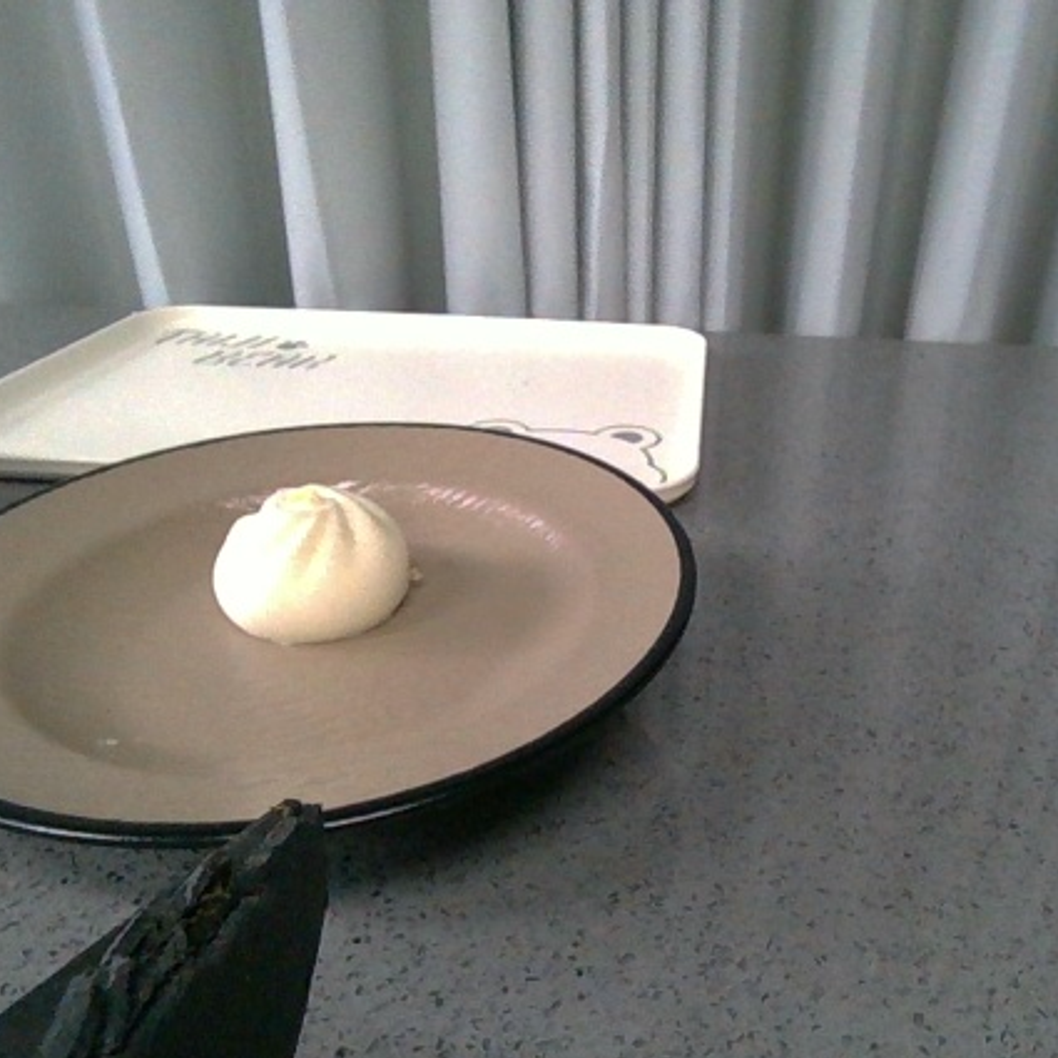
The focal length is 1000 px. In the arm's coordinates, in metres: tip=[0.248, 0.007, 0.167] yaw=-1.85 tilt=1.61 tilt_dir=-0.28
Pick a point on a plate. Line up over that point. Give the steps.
Plate: pixel (529, 601)
Spot straight below the gripper: below the image
Gap right in the image ≈ -0.040 m
Gap up in the image ≈ 0.202 m
Image right, in the arm's axes = (cos(yaw), sin(yaw)) = (cos(-1.85), sin(-1.85)) = (-0.276, -0.961)
Image up, in the arm's axes = (-sin(yaw), cos(yaw)) = (0.961, -0.276)
Move = gap right * image right + gap up * image up = -0.040 * (-0.276, -0.961) + 0.202 * (0.961, -0.276) = (0.205, -0.017) m
Target = tip + move = (0.248, 0.007) + (0.205, -0.017) = (0.453, -0.010) m
Length of the move = sqrt(0.205^2 + (-0.017)^2) = 0.206 m
Lined up before moving (within 0.02 m)? 0.206 >= 0.02, so no
